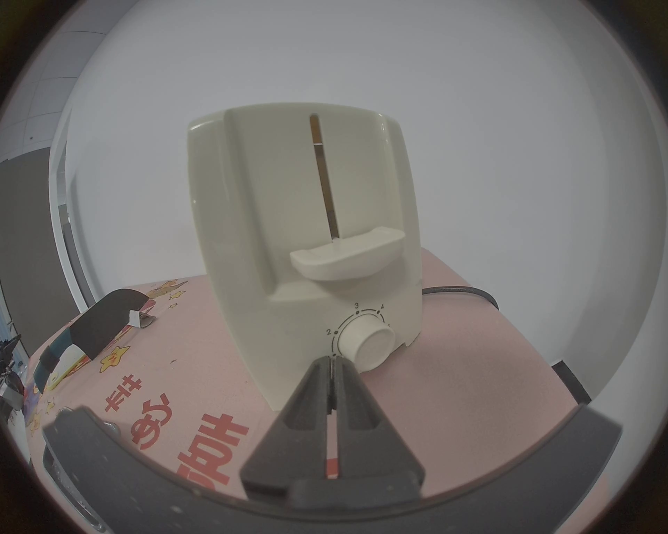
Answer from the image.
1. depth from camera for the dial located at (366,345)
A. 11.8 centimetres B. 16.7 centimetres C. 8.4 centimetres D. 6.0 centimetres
C
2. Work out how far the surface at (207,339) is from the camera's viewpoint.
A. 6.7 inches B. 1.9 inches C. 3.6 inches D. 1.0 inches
A
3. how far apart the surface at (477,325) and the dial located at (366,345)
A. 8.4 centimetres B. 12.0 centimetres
B
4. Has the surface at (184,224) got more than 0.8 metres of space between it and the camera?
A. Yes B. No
B
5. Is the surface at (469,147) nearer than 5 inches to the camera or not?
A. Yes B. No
B
